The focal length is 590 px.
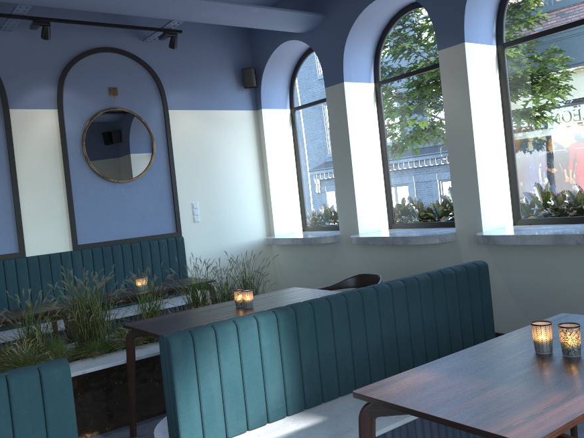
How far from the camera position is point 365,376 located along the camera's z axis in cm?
310

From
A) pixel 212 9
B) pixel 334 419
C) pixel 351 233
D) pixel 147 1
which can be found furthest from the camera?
pixel 351 233

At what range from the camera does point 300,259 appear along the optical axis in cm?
749

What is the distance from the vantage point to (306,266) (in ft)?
24.2

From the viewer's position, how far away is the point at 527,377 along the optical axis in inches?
83.2

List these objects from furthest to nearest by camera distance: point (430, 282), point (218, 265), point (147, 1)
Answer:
point (218, 265), point (147, 1), point (430, 282)

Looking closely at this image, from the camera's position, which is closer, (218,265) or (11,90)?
(11,90)

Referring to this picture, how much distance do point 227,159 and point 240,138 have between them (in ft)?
1.16

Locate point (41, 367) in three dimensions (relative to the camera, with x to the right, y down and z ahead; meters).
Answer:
(-0.92, 0.54, 2.17)

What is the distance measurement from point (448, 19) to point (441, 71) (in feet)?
1.49

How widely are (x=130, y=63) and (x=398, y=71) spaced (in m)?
3.07

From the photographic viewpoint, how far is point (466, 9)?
5.22 m

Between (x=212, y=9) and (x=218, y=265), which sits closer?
(x=212, y=9)

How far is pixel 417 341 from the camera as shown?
3344 mm

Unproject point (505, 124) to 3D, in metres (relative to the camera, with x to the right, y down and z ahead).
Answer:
(1.99, -0.88, 5.55)

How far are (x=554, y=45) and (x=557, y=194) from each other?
50.7 inches

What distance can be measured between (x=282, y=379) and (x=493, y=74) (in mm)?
3902

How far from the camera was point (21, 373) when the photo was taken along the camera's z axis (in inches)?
83.5

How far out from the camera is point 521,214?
18.2 feet

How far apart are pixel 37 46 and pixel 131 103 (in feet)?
3.73

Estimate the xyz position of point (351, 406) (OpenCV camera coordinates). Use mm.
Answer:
(284, 895, 2853)

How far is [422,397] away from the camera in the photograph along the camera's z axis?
2.02 metres

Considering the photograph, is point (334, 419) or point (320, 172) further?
point (320, 172)
